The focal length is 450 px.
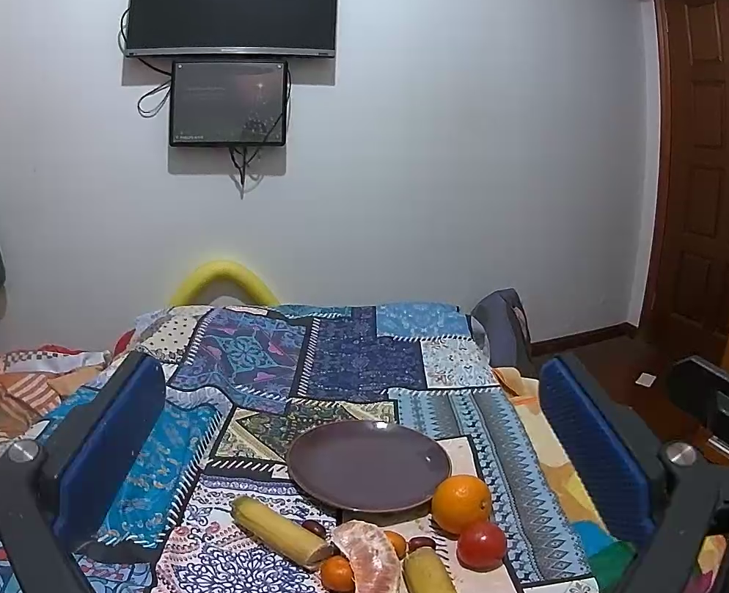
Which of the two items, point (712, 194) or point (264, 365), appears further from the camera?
point (712, 194)

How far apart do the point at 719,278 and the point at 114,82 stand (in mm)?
2641

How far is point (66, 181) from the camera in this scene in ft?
4.199

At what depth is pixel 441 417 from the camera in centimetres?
65.2

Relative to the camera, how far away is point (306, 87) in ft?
4.659

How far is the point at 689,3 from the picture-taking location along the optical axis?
4.655 ft

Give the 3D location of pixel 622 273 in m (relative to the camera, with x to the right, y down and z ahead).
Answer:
(1.373, -0.078, 2.133)

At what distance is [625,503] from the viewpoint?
0.242ft

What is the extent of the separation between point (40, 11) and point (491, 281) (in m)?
2.089

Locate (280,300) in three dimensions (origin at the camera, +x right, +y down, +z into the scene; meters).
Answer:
(-0.305, 0.018, 1.633)

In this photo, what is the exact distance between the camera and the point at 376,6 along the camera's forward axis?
1.387 m

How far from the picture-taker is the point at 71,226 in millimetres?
1331

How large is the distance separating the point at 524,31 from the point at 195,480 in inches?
75.24

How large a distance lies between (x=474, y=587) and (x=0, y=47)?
6.328 feet

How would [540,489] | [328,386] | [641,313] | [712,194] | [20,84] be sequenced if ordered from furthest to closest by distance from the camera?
1. [641,313]
2. [712,194]
3. [20,84]
4. [328,386]
5. [540,489]

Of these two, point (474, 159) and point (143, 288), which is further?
point (474, 159)

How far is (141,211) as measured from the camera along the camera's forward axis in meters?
1.396

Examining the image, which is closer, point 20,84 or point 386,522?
point 386,522

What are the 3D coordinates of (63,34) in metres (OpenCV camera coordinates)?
(-1.055, -0.861, 1.110)

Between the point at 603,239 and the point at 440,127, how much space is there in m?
1.060

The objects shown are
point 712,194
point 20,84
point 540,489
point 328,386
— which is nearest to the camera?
point 540,489

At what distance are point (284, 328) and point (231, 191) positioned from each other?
799mm

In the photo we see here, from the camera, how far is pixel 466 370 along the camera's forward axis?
2.547 feet
